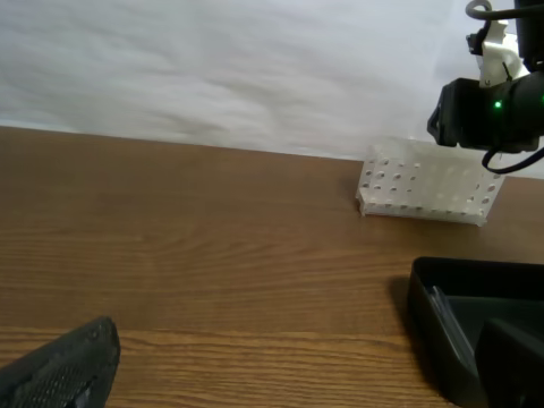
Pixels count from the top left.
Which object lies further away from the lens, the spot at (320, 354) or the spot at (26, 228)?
spot at (26, 228)
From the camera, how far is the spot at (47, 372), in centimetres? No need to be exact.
7
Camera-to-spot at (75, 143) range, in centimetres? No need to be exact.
58
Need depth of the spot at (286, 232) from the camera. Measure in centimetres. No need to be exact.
44
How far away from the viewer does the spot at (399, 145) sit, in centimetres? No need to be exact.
46
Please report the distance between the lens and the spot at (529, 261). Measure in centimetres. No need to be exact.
44
